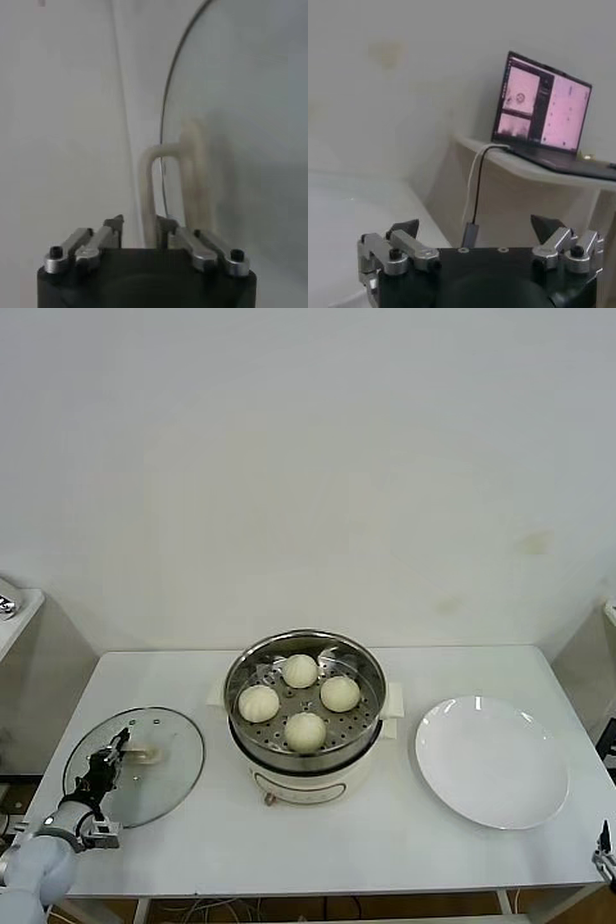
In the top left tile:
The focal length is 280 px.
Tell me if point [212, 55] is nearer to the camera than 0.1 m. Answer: no
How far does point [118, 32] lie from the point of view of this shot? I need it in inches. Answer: Depth: 19.6 in.
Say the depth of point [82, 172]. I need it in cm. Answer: Roughly 51.7 cm from the viewpoint.
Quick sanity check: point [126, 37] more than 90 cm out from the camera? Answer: no
